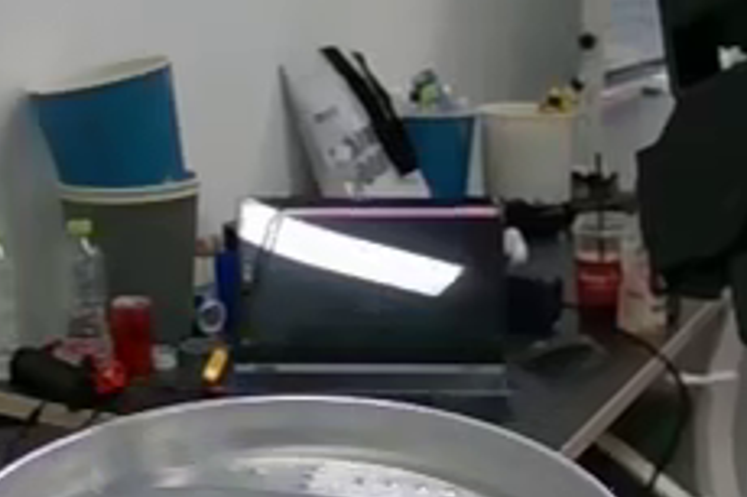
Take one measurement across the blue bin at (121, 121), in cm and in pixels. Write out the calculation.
Actual span ≈ 18.3 cm
Edge pixels: (45, 138), (177, 118)
Span in pixels = √((177 − 45)² + (138 − 118)²) = 134 px
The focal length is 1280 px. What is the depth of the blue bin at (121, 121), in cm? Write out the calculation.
Depth = focal length × actual span / span in pixels = 1280 × 18.3 / 134 = 174.8 cm
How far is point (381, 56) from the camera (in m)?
2.634
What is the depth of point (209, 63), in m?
2.098
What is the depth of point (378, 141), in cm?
245.4
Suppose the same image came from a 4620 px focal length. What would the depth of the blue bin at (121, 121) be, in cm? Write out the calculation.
Depth = focal length × actual span / span in pixels = 4620 × 18.3 / 134 = 630.9 cm
